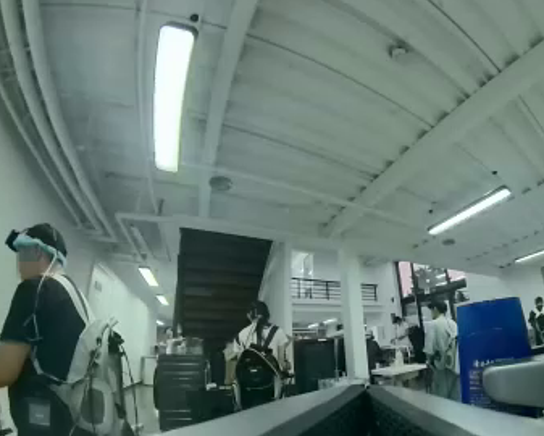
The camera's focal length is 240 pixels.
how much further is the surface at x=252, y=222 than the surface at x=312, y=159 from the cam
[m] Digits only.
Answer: 0.83
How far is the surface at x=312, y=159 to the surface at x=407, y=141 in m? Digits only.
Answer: 0.94
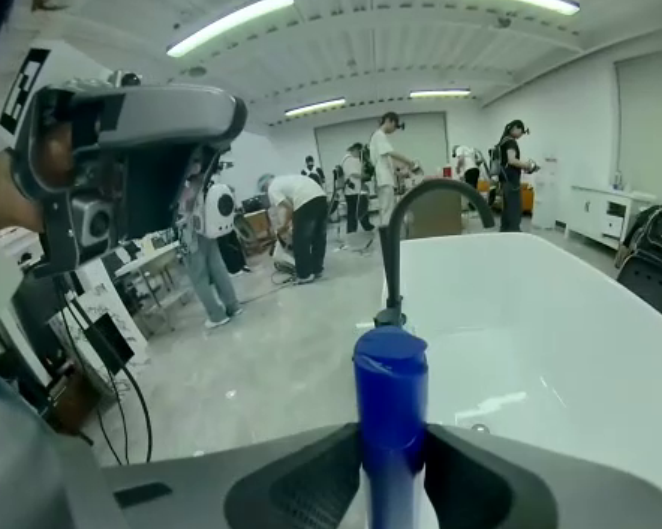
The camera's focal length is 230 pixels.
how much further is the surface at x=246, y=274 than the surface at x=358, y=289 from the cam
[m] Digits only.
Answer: 1.30
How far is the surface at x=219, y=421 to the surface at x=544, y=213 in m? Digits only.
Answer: 4.63
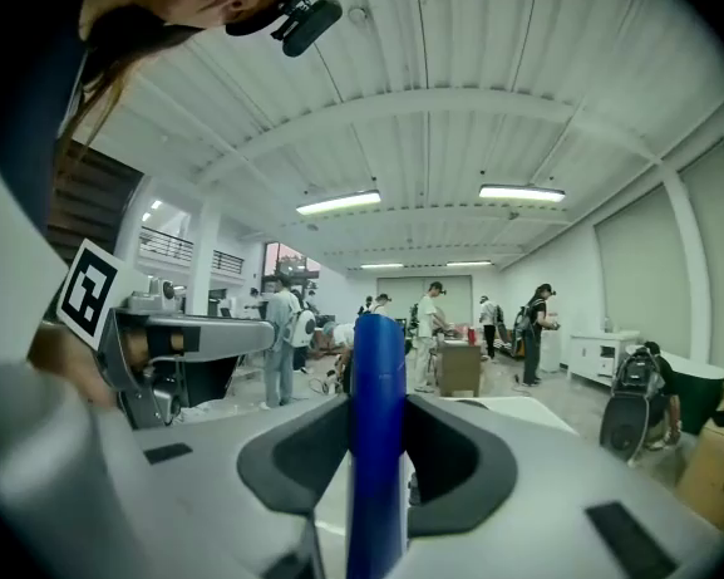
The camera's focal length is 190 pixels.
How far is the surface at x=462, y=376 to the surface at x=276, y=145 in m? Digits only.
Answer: 3.26
